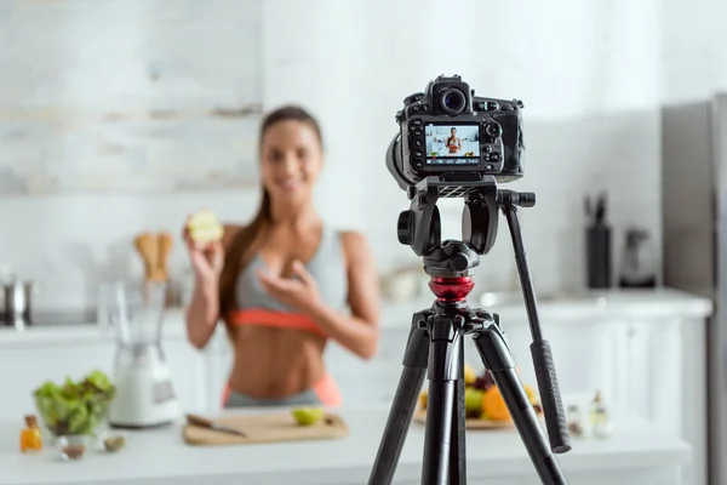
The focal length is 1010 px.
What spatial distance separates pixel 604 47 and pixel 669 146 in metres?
0.46

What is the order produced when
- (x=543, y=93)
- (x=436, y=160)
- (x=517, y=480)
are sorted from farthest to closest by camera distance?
(x=543, y=93) → (x=517, y=480) → (x=436, y=160)

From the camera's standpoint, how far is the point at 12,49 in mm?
3705

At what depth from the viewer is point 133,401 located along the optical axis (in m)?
2.01

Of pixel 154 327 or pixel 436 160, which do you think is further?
pixel 154 327

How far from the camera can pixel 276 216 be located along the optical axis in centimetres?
266

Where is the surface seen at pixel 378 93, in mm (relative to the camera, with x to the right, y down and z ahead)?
(58, -567, 3854)

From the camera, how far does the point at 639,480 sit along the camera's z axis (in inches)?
73.9

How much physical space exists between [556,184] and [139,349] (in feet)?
7.63

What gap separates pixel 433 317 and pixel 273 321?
1261mm

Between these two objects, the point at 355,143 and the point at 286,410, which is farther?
the point at 355,143

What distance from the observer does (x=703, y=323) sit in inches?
140

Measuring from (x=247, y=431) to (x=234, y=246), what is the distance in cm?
74

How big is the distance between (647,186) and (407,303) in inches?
43.4

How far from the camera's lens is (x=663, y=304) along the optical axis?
3521 millimetres

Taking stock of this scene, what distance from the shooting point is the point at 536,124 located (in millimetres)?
3951

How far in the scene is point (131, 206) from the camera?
3.76 meters

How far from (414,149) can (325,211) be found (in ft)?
8.61

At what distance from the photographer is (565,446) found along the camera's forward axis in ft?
3.56

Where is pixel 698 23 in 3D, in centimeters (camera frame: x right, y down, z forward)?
(132, -86, 396)

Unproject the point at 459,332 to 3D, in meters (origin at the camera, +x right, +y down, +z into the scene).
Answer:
(0.12, 0.11, 1.28)

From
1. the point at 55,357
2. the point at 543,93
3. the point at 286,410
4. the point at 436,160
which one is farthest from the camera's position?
the point at 543,93

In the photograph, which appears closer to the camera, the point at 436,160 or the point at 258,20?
the point at 436,160
